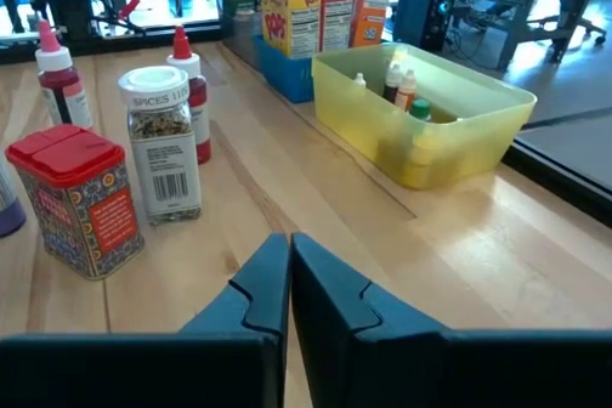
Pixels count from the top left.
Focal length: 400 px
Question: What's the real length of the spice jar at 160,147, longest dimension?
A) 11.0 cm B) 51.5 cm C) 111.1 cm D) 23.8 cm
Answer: A

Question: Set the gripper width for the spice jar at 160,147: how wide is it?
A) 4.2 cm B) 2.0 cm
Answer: A

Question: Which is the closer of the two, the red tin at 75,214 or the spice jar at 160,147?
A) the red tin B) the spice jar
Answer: A

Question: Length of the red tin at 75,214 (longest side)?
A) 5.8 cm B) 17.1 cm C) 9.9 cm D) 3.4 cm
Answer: C

